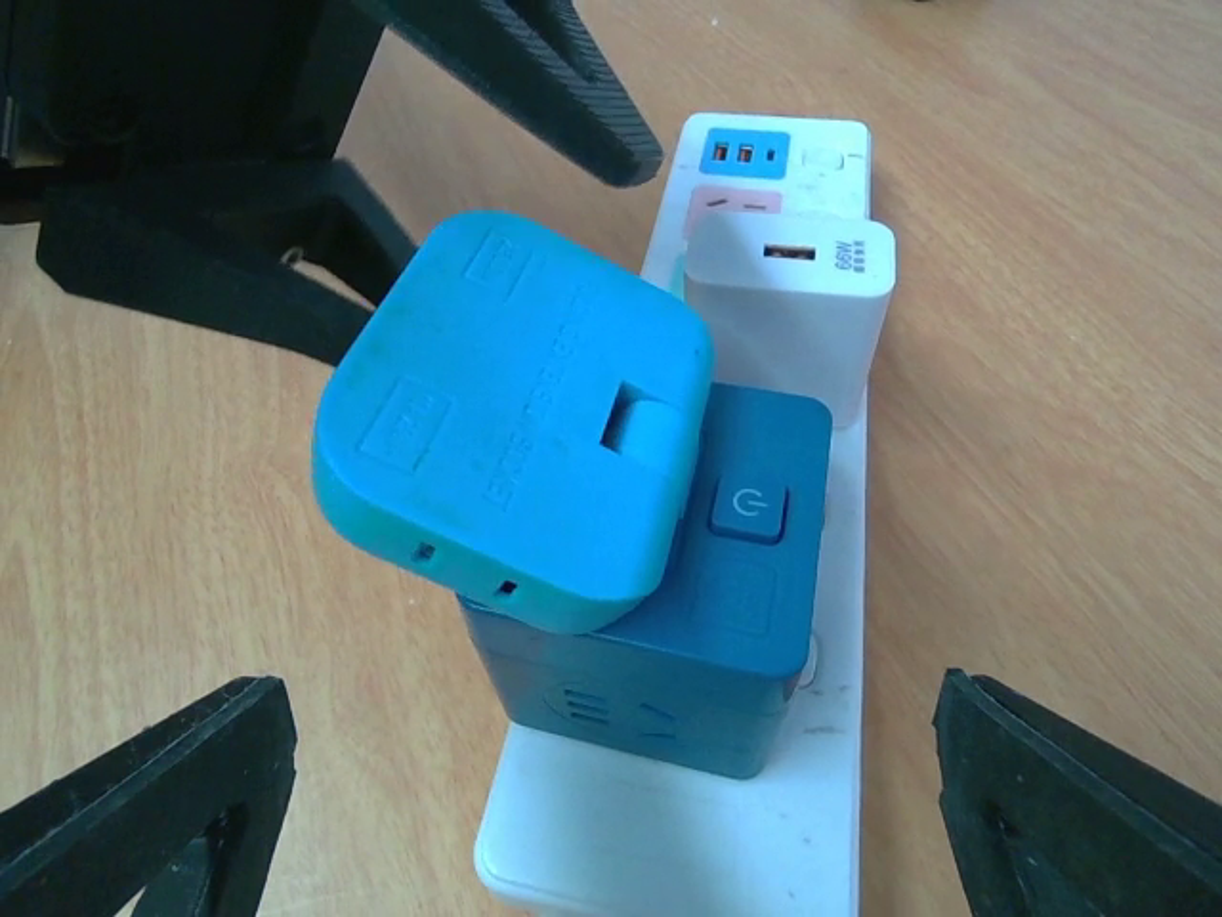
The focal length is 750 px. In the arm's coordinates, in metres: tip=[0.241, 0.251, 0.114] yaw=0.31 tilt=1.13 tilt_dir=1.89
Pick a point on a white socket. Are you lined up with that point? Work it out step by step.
White socket: pixel (669, 841)
Spot straight below the gripper: (618, 846)
Error right in the image ≈ 0.011 m
Error up in the image ≈ 0.001 m
Image right, in the arm's axes = (cos(yaw), sin(yaw)) = (cos(0.31), sin(0.31)) = (0.952, 0.305)
Image up, in the arm's axes = (-sin(yaw), cos(yaw)) = (-0.305, 0.952)
Move = error right × image right + error up × image up = 0.011 × (0.952, 0.305) + 0.001 × (-0.305, 0.952) = (0.010, 0.004) m
Goal = tip + move = (0.241, 0.251) + (0.010, 0.004) = (0.251, 0.255) m
Distance to move = √(0.010² + 0.004²) = 0.011 m
Lined up (within 0.02 m)? 0.011 < 0.02, so yes
